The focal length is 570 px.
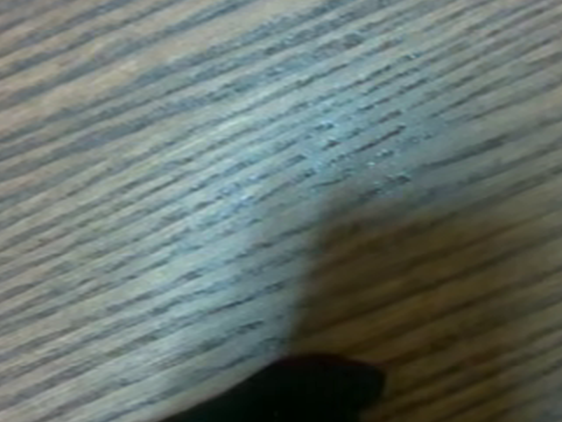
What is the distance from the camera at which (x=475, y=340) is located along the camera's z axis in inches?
3.64

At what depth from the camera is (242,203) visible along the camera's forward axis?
10.0cm

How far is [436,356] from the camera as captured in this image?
0.09 m

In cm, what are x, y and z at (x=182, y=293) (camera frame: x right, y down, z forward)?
(-1.7, 1.5, 10.1)

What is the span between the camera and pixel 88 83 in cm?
10.6

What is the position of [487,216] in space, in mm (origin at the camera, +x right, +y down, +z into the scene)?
(35, 1, 93)

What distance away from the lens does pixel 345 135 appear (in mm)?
98

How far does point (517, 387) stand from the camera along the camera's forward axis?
9.1 cm

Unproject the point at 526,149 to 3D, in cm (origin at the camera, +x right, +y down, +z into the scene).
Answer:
(4.1, -1.0, 9.3)

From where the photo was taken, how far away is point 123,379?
10.2 centimetres

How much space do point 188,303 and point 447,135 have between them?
0.05 metres

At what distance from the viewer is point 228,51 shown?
0.10 metres

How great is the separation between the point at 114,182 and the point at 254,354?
40mm

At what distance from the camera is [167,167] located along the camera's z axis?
103mm

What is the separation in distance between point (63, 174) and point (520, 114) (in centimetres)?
8.1

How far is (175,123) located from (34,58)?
3.0 centimetres

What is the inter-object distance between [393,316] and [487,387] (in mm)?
20
